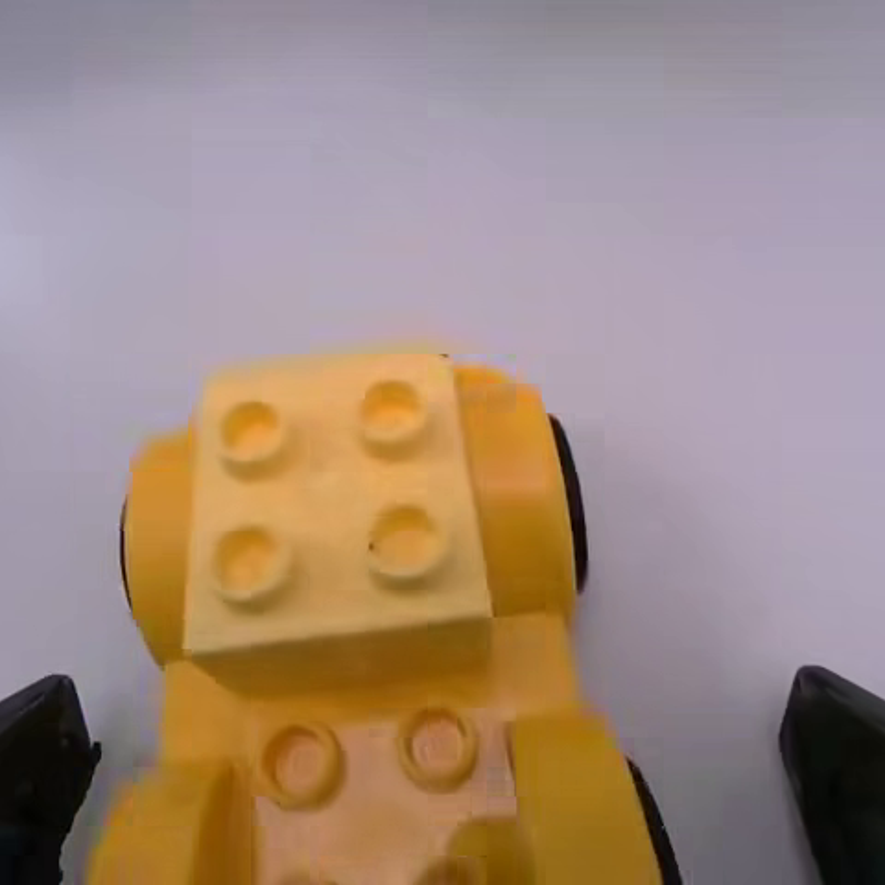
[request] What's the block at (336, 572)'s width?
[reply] 31mm
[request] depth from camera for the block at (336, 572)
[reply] 75mm
